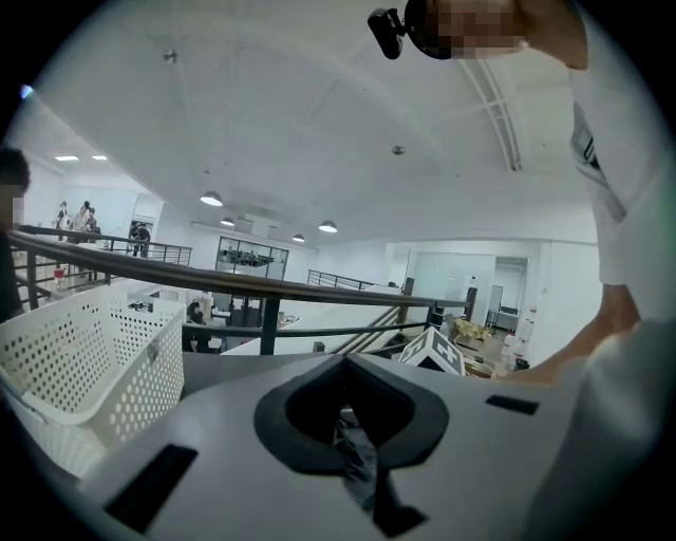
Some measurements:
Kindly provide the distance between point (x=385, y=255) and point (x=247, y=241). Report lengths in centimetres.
540.1 centimetres.
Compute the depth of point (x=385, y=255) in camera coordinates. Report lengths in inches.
173.1 inches.
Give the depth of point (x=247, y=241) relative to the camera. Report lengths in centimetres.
604.0 centimetres.
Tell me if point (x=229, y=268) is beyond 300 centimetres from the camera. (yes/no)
Yes.
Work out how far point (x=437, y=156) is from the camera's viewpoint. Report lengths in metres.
2.222 metres.
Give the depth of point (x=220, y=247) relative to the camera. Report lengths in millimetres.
5697 millimetres.
